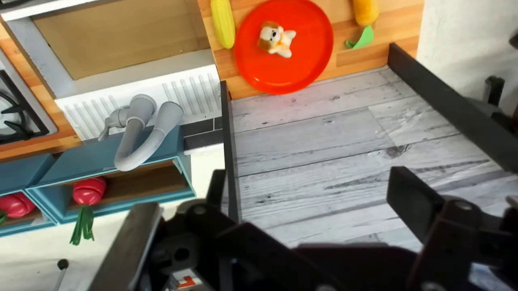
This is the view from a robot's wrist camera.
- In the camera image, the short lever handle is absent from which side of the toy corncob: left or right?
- right
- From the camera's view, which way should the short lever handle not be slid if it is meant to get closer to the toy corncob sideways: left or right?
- left
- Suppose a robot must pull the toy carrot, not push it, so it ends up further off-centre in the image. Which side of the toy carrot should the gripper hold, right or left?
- right
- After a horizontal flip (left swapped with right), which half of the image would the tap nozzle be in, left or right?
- right
